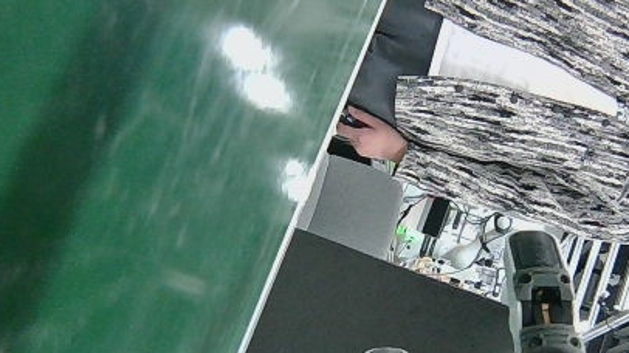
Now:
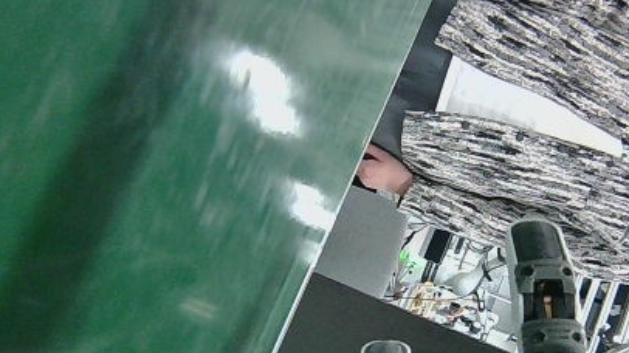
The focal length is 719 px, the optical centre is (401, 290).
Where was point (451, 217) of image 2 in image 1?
[448, 183]
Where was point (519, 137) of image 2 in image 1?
[513, 98]
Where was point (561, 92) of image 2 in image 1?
[554, 51]
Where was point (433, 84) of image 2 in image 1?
[424, 48]
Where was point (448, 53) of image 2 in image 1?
[438, 16]
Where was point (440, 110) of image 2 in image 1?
[433, 74]
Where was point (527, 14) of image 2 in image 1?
out of view
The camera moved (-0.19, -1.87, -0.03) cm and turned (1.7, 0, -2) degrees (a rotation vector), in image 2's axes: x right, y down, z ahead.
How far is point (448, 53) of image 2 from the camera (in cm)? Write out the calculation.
In image 1: (438, 16)
Lens distortion: small
Without the rotation = (438, 16) rotated by (-1.7, 0, 2) degrees = (447, 42)
Parallax in y = 42 - 53 = -11 px
Pixels from centre = 42 - 290 = -248 px
Depth = (focal length * move down - pixels from centre * move ahead) / parallax = (719 * (-1.87) - (-248) * (-0.03)) / (-11) = (-1344.53 - 7.44) / (-11) = -1351.97 / (-11) = 122.9 cm
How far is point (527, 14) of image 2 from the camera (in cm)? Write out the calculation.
In image 1: out of view, so can't triangulate
Estimated depth ~ 119.1 cm
